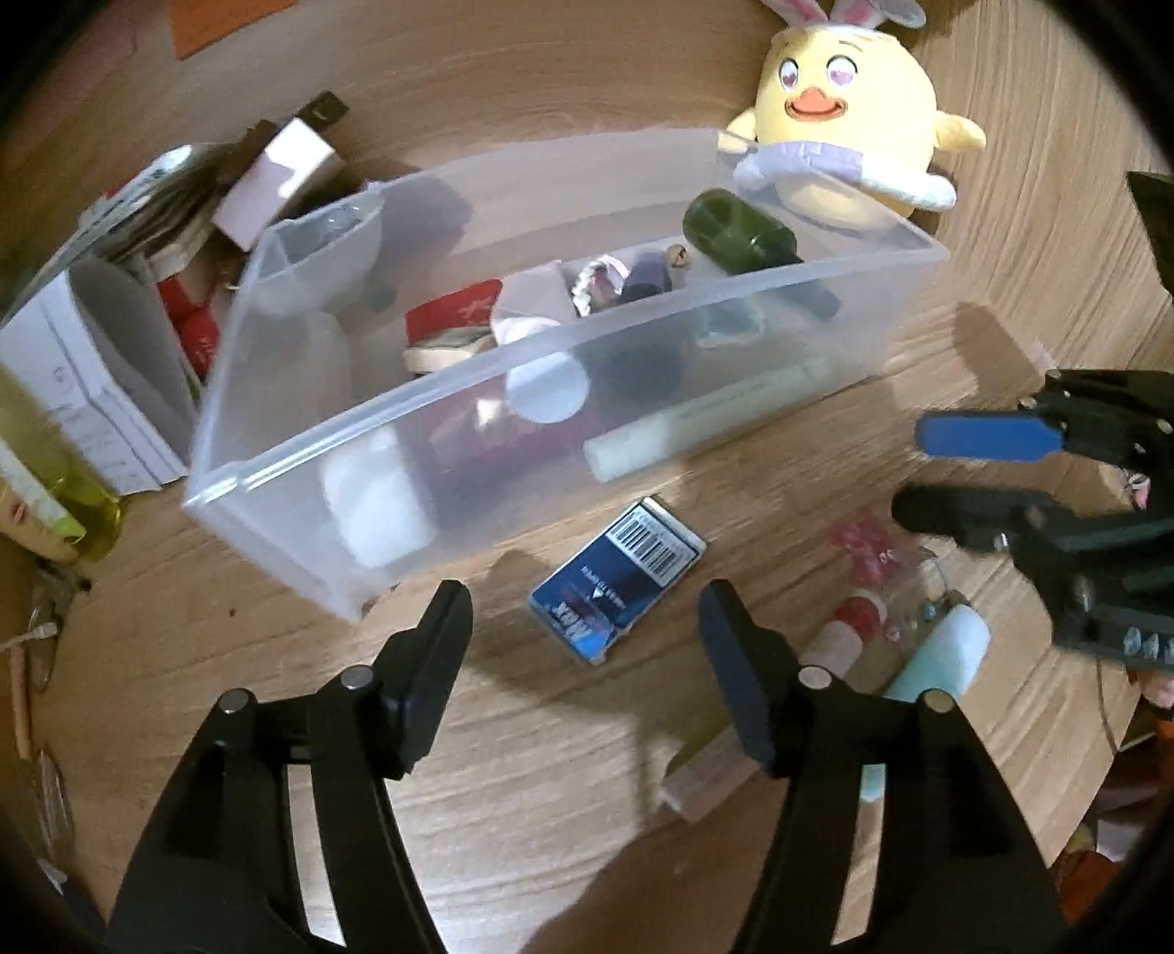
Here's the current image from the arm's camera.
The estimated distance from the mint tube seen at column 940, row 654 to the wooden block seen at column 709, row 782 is 8 cm.
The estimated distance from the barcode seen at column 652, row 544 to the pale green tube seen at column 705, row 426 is 4 cm.
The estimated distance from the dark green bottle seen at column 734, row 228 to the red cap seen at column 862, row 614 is 18 cm.
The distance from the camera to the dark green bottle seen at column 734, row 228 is 19 cm.
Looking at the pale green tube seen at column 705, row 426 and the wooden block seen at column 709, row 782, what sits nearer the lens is the wooden block.
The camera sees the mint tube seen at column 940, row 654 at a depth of 10 cm.
